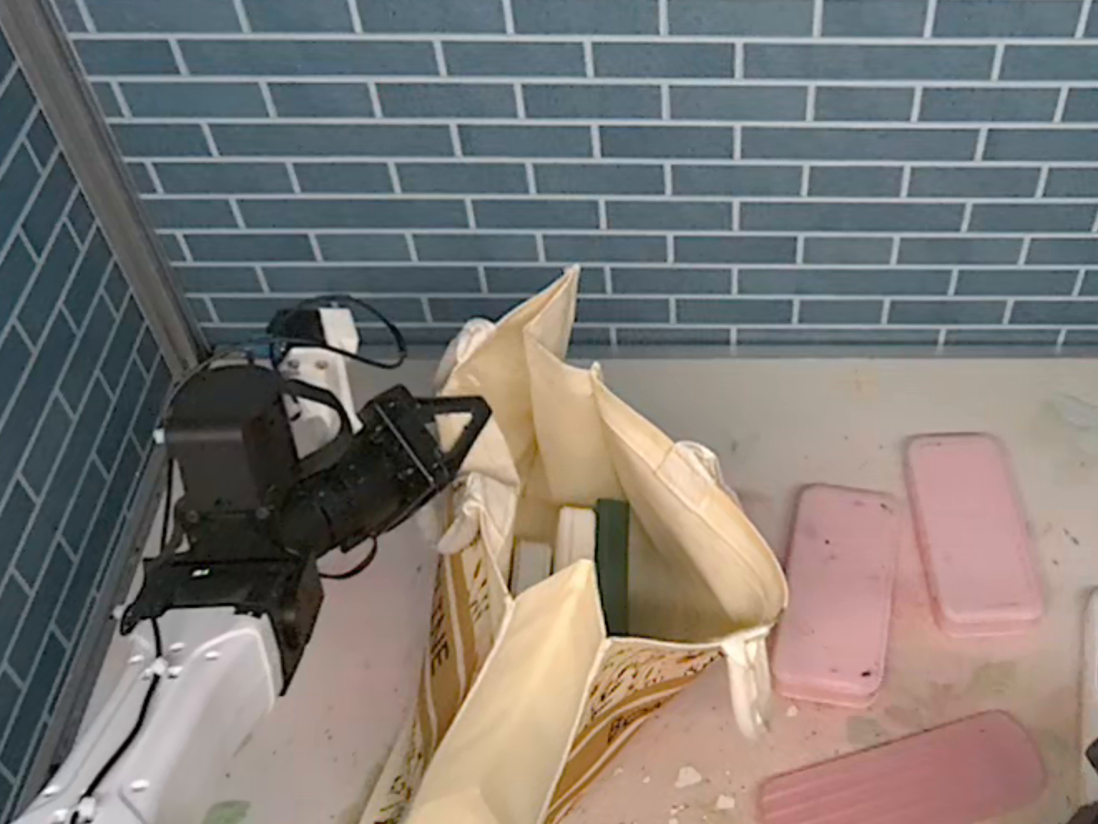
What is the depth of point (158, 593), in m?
0.625
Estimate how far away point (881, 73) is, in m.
1.030
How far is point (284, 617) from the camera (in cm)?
64.0
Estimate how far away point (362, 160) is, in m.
1.098
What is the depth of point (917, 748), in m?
0.958
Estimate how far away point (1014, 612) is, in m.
1.015
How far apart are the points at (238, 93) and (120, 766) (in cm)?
71.7
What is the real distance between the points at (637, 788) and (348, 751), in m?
0.230
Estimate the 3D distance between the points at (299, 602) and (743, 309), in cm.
66.8
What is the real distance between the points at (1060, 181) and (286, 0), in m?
0.678
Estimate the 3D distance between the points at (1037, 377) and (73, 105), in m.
0.910
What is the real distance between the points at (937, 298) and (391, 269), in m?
0.540
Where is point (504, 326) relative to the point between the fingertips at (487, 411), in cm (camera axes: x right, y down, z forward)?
1.1, -5.8, 0.1
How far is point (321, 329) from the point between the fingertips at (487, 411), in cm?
12.2
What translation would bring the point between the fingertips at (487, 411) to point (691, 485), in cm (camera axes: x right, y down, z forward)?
14.1, 5.1, -2.7
